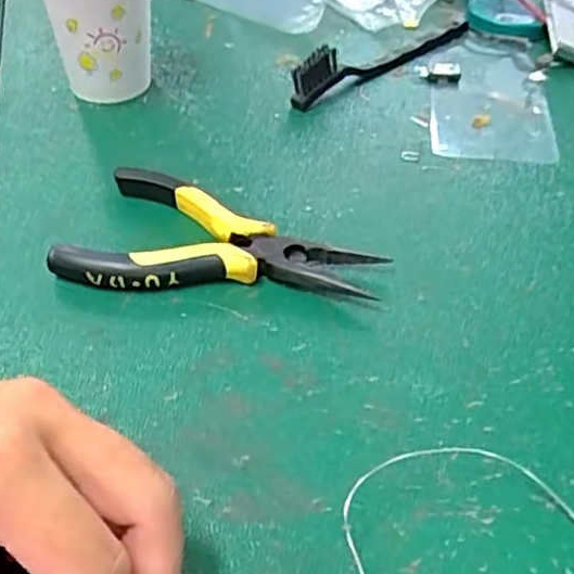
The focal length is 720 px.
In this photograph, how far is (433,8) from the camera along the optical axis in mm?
577

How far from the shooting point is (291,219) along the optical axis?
1.274ft

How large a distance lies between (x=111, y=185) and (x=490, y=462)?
0.247 metres

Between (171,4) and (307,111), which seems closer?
(307,111)

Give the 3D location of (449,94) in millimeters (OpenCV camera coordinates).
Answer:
(104, -123, 479)

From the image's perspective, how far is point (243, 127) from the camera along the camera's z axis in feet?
1.473

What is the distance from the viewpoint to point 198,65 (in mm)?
499

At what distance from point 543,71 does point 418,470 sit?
34.7 centimetres

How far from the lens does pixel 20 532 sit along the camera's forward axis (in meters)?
0.178

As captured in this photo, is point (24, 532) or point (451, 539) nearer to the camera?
point (24, 532)

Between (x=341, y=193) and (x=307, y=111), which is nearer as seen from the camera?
(x=341, y=193)

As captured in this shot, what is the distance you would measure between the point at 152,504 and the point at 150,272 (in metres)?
0.144

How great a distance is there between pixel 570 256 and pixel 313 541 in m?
0.200

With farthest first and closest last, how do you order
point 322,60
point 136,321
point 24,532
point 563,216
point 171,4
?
point 171,4 → point 322,60 → point 563,216 → point 136,321 → point 24,532

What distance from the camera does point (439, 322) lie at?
1.067ft

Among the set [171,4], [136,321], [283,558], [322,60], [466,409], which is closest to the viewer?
[283,558]

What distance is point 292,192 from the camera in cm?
40.2

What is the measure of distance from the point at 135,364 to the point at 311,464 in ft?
0.293

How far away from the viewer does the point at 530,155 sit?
1.406 feet

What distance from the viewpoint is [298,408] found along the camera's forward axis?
0.958ft

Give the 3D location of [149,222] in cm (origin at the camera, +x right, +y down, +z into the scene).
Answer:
(-7.3, -3.4, 38.1)

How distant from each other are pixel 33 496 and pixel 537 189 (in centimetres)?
31.9

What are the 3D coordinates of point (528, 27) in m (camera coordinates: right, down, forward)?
(0.173, -0.186, 0.539)
